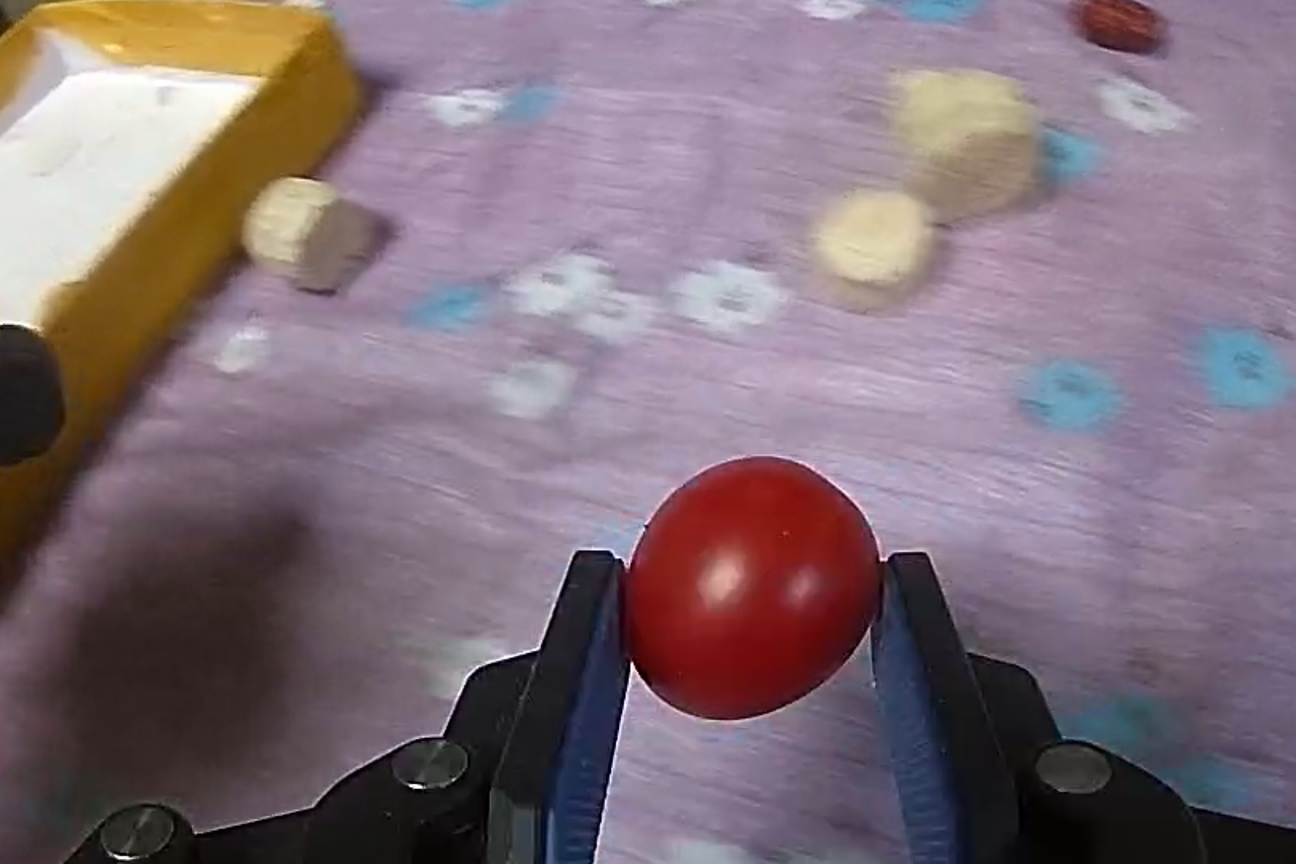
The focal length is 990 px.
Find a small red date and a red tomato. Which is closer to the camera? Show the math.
Small red date: at (1120, 20), depth: about 28.8 cm
Red tomato: at (752, 612), depth: about 10.4 cm
Depths: 10.4 < 28.8
Closer: red tomato
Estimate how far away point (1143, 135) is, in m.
0.26
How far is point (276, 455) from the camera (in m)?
0.23
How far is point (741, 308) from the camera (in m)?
0.24
